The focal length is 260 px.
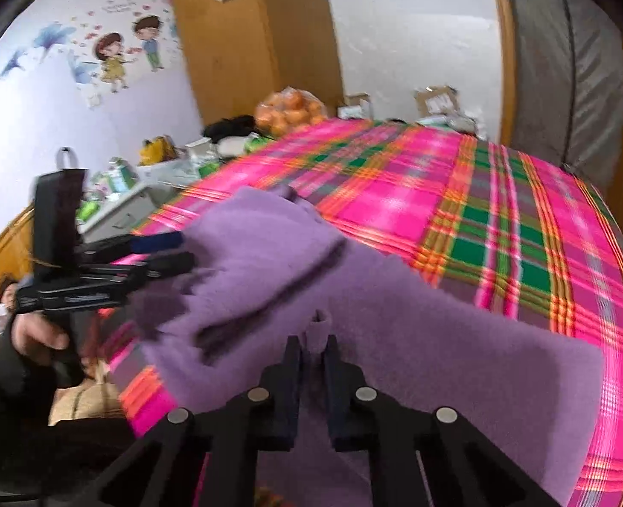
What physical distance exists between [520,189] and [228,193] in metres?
0.464

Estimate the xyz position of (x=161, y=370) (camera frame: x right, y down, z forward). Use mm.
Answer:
(-111, 84, 156)

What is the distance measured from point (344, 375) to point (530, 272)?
0.221 m

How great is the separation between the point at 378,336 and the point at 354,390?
74 mm

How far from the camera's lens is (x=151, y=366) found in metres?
0.172

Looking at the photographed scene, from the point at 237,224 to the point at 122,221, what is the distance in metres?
1.119

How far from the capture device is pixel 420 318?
0.148 meters

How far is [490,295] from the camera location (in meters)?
0.177

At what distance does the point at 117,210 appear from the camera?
97.2 cm

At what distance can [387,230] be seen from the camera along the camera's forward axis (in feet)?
0.850

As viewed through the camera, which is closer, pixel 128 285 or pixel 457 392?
pixel 457 392

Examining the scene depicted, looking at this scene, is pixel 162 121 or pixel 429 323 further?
pixel 162 121

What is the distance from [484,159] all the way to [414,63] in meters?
1.104

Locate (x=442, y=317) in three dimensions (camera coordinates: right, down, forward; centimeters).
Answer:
(8.1, 3.8, 14.3)

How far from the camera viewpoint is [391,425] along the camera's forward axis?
59 millimetres

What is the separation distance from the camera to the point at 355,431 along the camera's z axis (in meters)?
0.062

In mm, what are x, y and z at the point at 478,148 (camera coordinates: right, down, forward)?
(347, -228, 436)

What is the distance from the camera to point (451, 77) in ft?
3.211

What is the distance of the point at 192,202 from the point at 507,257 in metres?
0.449

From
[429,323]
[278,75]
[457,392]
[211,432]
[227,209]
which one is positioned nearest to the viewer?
[211,432]

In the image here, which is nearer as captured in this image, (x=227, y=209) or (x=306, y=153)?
(x=227, y=209)

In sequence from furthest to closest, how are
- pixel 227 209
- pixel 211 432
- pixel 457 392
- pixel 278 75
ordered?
pixel 278 75 > pixel 227 209 > pixel 457 392 > pixel 211 432

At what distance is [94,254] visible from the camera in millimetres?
187
